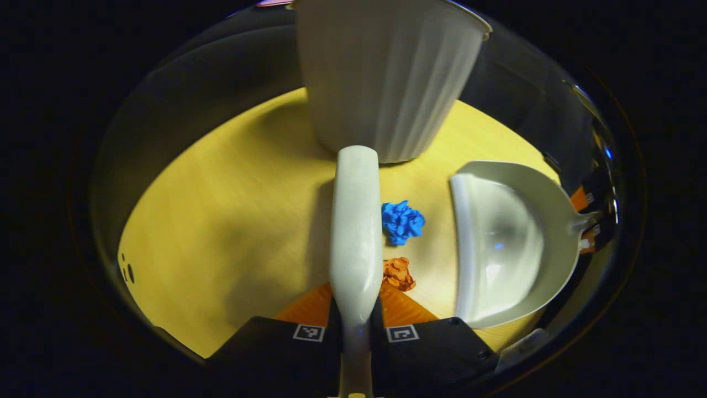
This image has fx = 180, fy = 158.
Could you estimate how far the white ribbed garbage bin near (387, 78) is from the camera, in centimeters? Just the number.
11.0

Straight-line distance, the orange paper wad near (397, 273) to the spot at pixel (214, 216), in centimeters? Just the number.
20.7

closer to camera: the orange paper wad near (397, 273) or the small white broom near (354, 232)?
small white broom

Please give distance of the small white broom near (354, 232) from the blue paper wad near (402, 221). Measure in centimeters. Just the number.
6.7

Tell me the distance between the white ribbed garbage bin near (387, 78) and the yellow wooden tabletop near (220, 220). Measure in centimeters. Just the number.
23.1

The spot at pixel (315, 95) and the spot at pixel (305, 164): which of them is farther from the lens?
spot at pixel (305, 164)

